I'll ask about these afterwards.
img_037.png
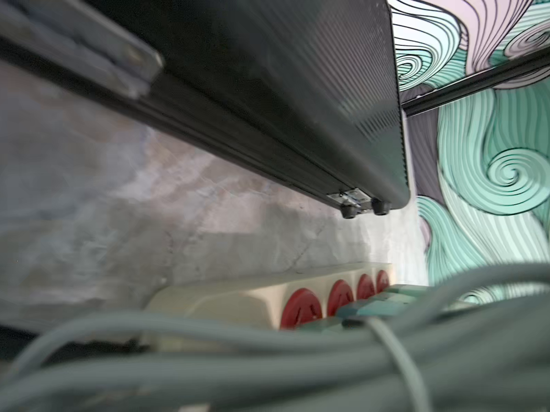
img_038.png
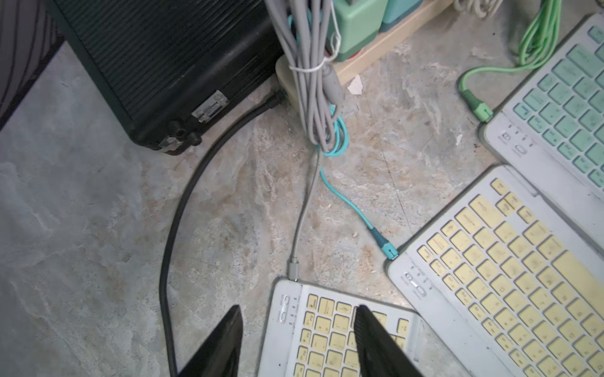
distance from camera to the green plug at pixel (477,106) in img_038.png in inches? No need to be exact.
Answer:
Approx. 8 in
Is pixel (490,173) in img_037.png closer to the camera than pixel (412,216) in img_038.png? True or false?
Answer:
False
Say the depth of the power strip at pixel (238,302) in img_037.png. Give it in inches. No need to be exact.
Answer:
Approx. 4 in
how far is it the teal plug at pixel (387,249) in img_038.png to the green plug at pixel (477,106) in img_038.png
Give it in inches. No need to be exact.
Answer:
Approx. 6 in
